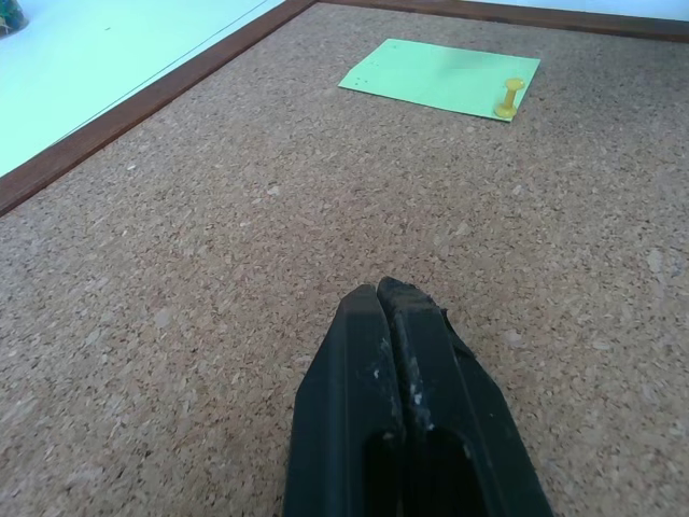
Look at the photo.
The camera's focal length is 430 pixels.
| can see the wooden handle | no |
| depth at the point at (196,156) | 16 centimetres |
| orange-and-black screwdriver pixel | not found |
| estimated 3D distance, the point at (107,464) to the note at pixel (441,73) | 18 centimetres |
